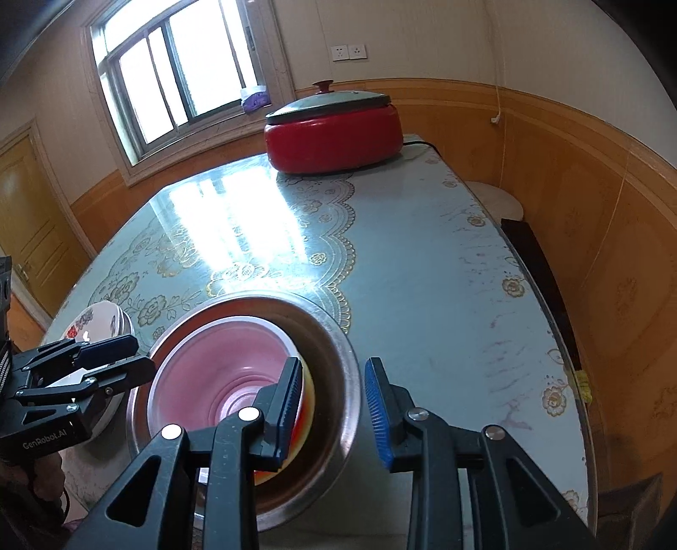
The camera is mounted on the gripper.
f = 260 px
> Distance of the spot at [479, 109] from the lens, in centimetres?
97.0 cm
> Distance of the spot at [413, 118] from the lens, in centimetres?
108.9 cm
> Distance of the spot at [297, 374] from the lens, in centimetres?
10.5 cm
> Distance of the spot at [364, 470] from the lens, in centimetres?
14.7 cm
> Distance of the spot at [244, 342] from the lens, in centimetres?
17.7 cm
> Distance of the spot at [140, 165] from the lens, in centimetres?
130.2 cm
